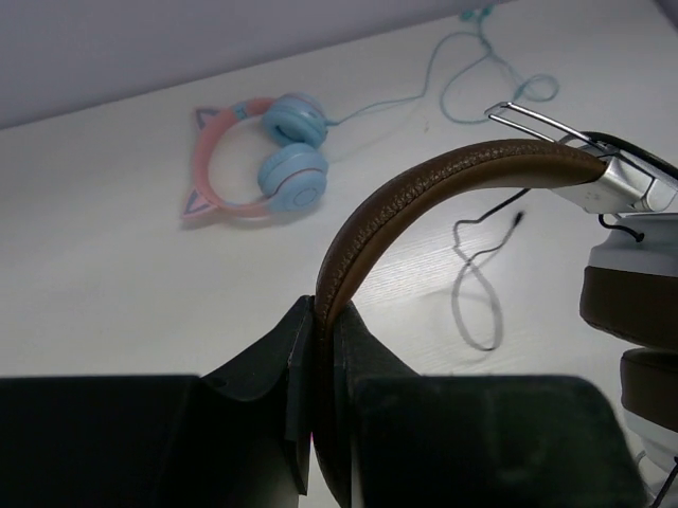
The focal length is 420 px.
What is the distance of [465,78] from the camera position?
62.2 centimetres

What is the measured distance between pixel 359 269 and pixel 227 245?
440mm

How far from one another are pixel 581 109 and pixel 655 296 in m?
0.572

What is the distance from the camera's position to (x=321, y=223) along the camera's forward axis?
54.7cm

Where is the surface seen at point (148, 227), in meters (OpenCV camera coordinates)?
(-0.255, -0.043, 0.544)

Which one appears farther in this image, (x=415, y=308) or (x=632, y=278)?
(x=415, y=308)

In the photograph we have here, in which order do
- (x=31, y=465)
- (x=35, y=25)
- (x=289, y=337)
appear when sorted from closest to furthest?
(x=31, y=465), (x=289, y=337), (x=35, y=25)

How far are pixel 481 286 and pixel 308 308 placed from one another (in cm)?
43.5

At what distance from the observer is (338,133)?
1.938 ft

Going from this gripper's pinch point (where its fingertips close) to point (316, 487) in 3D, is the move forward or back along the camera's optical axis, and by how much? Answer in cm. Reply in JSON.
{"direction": "forward", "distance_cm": 30.0}

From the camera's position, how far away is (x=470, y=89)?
616mm

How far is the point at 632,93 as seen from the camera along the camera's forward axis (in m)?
0.614

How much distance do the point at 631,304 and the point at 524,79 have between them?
1.895 ft

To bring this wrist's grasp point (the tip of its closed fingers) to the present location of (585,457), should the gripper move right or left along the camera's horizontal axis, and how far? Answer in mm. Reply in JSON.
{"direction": "right", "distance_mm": 23}

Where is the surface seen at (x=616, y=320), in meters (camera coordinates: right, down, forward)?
(0.105, 0.023, 0.157)

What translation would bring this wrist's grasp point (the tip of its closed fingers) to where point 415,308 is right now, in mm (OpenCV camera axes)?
(97, 44, 362)

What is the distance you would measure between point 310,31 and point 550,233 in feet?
1.474

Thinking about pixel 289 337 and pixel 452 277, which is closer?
pixel 289 337

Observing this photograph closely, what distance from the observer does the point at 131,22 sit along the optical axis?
0.518 m

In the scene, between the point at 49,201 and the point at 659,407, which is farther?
the point at 49,201

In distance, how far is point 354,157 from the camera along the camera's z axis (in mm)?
579

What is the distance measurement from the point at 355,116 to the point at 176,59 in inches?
10.52

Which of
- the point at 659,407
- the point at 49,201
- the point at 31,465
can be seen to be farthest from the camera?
the point at 49,201

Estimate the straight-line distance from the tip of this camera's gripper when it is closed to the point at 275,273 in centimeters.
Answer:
38.3

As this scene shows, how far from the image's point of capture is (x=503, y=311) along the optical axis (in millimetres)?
510

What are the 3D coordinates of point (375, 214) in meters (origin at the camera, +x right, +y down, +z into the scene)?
(0.010, -0.014, 0.127)

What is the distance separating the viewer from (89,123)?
0.595 meters
